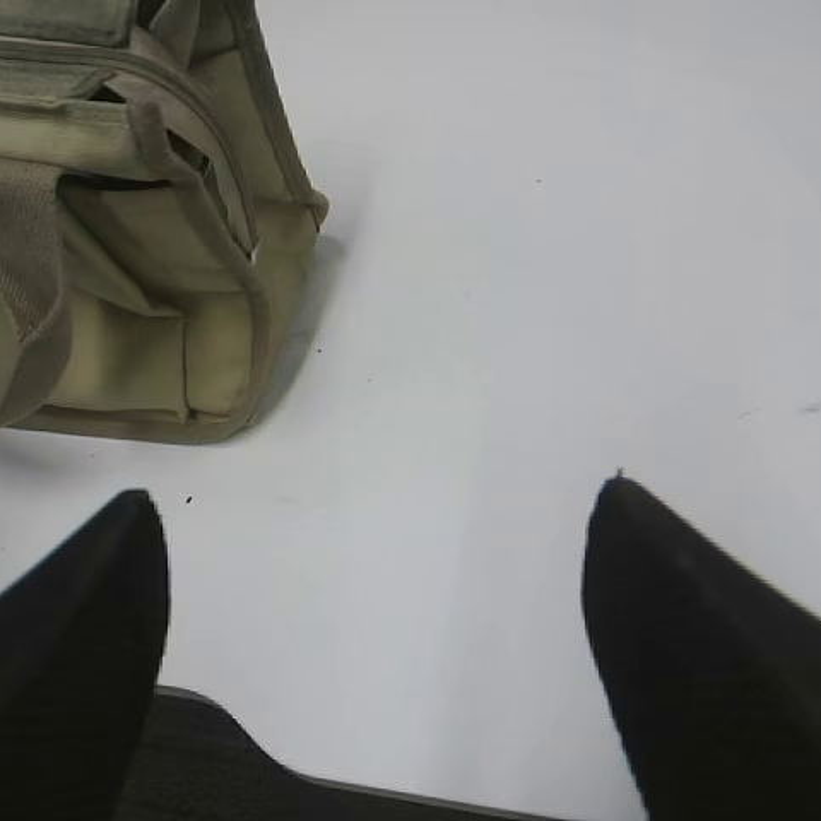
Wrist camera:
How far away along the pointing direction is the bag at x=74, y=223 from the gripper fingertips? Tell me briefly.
Roughly 0.204 metres ahead of the tips.
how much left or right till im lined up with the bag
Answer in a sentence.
It comes to 0.105 metres left.
